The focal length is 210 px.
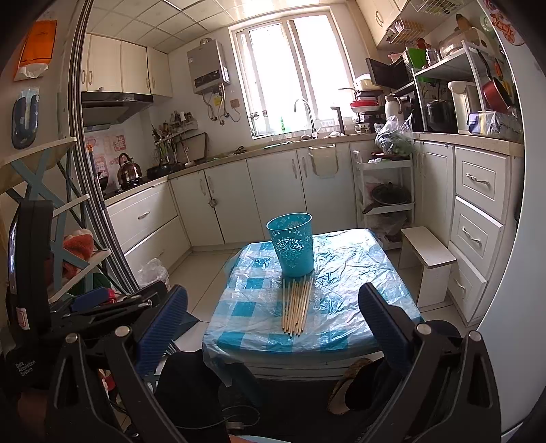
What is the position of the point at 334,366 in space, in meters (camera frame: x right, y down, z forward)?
(0.247, 0.559, 0.685)

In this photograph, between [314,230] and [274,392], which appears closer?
[274,392]

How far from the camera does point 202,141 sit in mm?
1971

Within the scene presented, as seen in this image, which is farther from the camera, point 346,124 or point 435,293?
point 346,124

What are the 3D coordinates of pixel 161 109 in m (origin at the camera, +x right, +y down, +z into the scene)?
(-1.302, -1.384, 1.896)

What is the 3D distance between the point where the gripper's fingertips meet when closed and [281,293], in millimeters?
454

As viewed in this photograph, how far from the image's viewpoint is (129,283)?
0.68 meters

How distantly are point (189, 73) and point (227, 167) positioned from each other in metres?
1.37

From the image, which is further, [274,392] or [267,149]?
[267,149]

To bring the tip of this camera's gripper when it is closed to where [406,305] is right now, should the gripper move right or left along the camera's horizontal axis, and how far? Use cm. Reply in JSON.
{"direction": "right", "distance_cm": 30.5}

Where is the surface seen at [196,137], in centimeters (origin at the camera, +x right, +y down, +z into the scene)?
(-81.5, -96.6, 197.3)

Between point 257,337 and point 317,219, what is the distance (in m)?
1.27

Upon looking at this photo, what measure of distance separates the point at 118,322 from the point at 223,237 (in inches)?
69.18

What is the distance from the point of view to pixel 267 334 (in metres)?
0.43

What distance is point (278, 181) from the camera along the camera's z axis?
1518 mm

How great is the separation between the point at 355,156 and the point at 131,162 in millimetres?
1800

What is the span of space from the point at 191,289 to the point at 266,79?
205.2cm

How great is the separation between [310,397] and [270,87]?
2.38 meters

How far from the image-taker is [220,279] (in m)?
1.46

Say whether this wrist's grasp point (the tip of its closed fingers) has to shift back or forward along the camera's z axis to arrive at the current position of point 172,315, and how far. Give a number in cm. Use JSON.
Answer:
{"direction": "back", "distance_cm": 3.8}

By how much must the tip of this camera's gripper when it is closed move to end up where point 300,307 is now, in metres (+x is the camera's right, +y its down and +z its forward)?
(0.066, 0.159, 0.359)

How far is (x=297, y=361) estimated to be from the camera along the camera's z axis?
1.227 ft

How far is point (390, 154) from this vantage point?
105.0 cm

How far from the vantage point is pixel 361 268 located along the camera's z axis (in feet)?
1.90

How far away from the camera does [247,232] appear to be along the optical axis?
1753mm

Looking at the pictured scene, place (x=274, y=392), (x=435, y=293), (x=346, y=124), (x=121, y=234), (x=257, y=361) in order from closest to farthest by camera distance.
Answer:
(x=257, y=361) → (x=274, y=392) → (x=435, y=293) → (x=121, y=234) → (x=346, y=124)

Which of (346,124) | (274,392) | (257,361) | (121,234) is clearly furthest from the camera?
(346,124)
